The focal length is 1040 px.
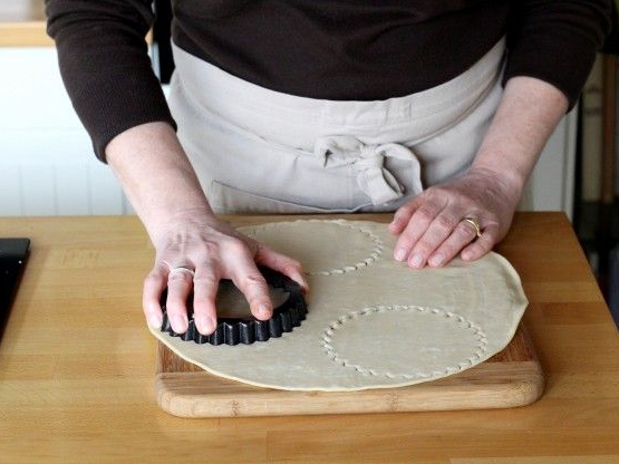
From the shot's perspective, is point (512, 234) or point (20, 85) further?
point (20, 85)

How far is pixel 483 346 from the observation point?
0.91 meters

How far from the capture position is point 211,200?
4.28 ft

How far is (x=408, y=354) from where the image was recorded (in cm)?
89

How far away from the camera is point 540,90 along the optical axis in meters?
1.26

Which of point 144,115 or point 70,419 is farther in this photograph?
point 144,115

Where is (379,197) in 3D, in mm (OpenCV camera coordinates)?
(82, -40, 1216)

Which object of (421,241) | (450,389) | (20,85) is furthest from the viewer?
(20,85)

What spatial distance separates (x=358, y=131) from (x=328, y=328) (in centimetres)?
35

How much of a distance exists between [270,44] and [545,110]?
34 cm

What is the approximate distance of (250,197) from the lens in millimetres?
1279

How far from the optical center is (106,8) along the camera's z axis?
1.16 m

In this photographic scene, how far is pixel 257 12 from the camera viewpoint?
117 cm

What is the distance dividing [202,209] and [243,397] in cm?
27

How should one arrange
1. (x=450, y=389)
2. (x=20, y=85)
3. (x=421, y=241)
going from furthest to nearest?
(x=20, y=85), (x=421, y=241), (x=450, y=389)

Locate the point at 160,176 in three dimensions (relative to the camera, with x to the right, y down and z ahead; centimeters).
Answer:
(-15, -6, 108)

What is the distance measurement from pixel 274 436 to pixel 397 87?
519 mm

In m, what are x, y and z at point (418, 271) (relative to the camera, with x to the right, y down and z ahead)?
(0.11, 0.04, 1.05)

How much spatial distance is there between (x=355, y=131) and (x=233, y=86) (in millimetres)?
152

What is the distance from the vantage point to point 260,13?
117 centimetres

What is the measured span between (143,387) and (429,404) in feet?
0.81

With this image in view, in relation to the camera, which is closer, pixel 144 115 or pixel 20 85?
pixel 144 115

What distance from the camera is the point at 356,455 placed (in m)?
0.80
